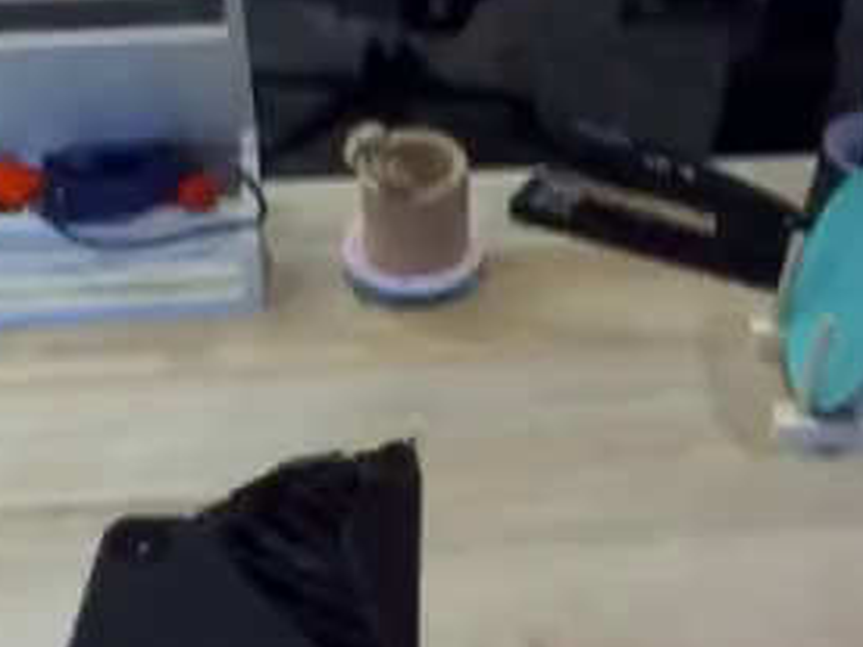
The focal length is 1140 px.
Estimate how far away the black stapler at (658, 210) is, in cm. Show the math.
True size: about 6.1 cm
Edge pixels: (647, 254), (674, 154)
Size in the image = sqrt((674 - 647)^2 + (254 - 154)^2) = 104 px
Depth = focal length * true size / size in the image = 1140 * 6.1 / 104 = 66.9 cm
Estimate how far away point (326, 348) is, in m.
0.601
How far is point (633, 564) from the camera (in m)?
0.493
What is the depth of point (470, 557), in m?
0.496
